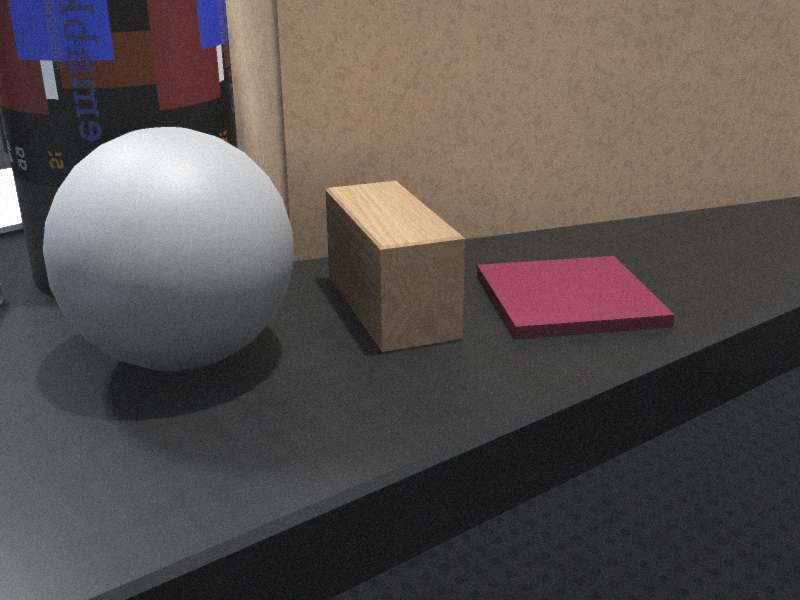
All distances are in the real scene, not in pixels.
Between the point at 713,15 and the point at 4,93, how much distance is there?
260mm

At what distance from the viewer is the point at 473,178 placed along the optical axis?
0.34 meters

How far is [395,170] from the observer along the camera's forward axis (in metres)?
0.33

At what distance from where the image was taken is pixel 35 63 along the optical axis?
10.30 inches

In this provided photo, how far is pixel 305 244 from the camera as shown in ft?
1.07

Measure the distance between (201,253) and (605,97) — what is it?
193 millimetres

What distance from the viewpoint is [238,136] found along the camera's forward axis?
0.41m

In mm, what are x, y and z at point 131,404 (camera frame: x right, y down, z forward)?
(-71, 28, 234)

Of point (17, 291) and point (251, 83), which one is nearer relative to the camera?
point (17, 291)

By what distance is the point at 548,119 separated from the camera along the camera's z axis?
339 mm

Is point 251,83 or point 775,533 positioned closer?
point 251,83

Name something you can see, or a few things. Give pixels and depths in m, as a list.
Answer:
- ball (168, 248): 0.212 m

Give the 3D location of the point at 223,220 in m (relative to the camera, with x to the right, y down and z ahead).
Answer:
(-0.044, -0.020, 0.218)

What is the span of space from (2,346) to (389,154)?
0.478ft

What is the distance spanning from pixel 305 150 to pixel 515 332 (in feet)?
0.34

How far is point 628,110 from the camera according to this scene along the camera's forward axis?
1.144ft

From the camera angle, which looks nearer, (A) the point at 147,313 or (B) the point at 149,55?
(A) the point at 147,313

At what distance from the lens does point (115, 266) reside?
0.21m
